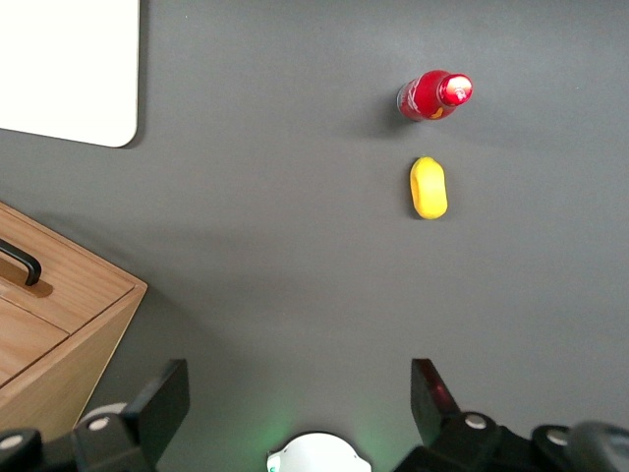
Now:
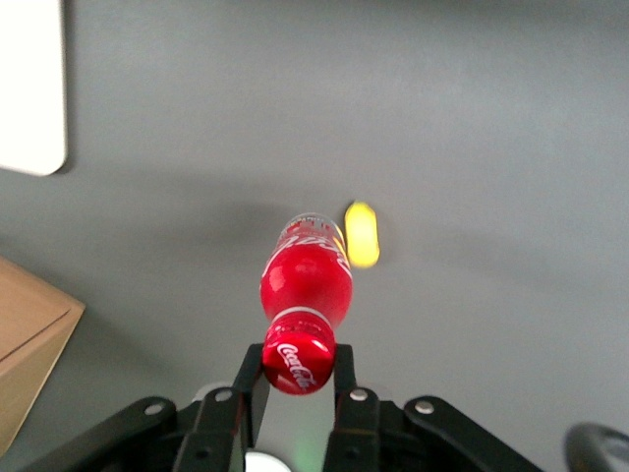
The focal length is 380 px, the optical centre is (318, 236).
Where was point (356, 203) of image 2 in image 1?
[422, 157]
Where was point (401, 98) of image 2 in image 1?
[461, 54]
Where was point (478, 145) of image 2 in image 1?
[535, 96]
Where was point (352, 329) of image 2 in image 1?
[416, 292]
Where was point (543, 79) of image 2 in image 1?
[596, 27]
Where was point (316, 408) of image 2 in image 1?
[381, 379]
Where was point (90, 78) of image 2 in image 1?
[163, 50]
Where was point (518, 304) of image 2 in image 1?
[579, 255]
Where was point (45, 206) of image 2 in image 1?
[112, 182]
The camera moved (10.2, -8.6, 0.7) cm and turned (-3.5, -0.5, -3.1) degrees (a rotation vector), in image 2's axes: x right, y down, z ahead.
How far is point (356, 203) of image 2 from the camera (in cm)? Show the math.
In image 1: (422, 157)
Lens distortion: small
Without the rotation = (422, 157) rotated by (3.5, 0.5, 3.1) degrees = (432, 138)
Disparity in x = 432 - 356 = 76 px
Pixels from centre = 432 - 318 = 114 px
Depth = (focal length × move right - pixels from centre × move ahead) / disparity = (380 × 10.2 - 114 × 0.7) / 76 = (3876 - 79.8) / 76 = 3796.2 / 76 = 49.9 cm
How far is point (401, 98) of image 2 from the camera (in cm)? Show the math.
In image 1: (461, 54)
Lens distortion: small
Without the rotation = (461, 54) rotated by (3.5, 0.5, 3.1) degrees = (480, 32)
Disparity in x = 480 - 401 = 79 px
Pixels from centre = 480 - 318 = 162 px
Depth = (focal length × move right - pixels from centre × move ahead) / disparity = (380 × 10.2 - 162 × 0.7) / 79 = (3876 - 113.4) / 79 = 3762.6 / 79 = 47.6 cm
